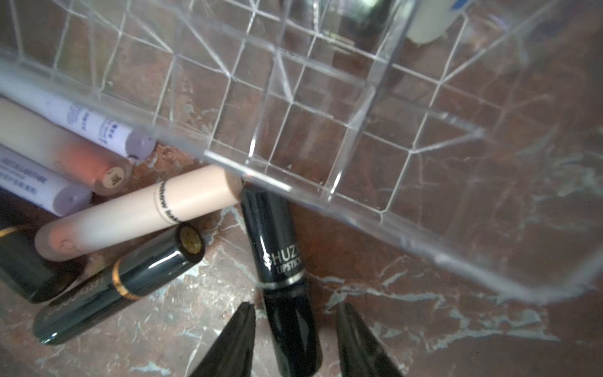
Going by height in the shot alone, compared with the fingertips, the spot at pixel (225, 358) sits lower.
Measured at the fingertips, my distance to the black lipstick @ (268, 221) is 4.2 centimeters.
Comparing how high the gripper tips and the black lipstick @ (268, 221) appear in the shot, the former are lower.
